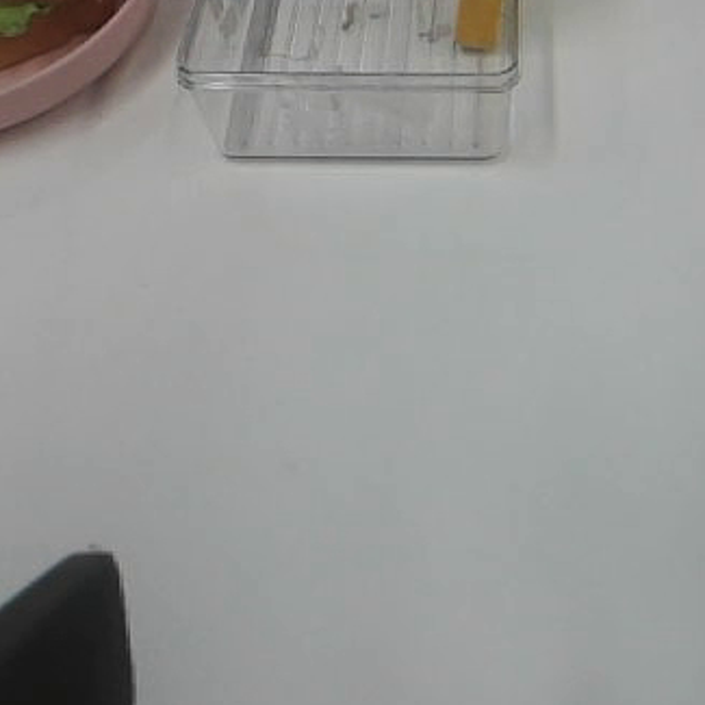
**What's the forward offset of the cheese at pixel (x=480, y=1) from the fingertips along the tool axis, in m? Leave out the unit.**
0.38

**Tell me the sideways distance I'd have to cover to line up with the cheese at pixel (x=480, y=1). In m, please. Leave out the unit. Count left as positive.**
-0.02

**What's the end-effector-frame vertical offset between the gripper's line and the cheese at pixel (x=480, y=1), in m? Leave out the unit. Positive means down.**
-0.04

